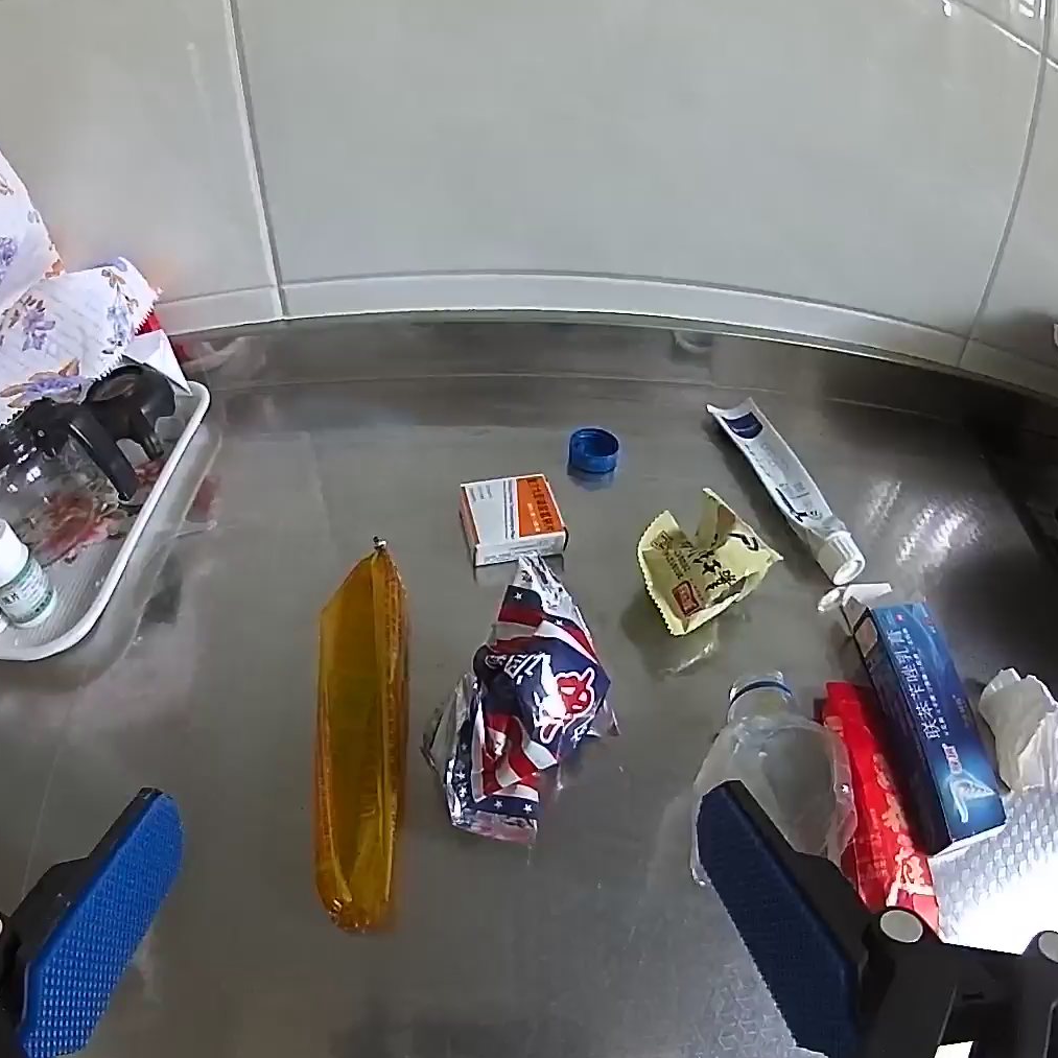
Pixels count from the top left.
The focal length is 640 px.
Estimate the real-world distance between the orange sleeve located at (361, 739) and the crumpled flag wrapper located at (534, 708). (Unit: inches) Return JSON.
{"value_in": 3.1}

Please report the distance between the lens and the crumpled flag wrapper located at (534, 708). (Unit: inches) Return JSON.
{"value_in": 9.1}

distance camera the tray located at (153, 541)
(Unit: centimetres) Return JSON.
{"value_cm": 37.2}

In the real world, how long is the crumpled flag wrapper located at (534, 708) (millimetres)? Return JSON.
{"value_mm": 98}

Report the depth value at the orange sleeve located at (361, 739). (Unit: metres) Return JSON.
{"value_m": 0.267}

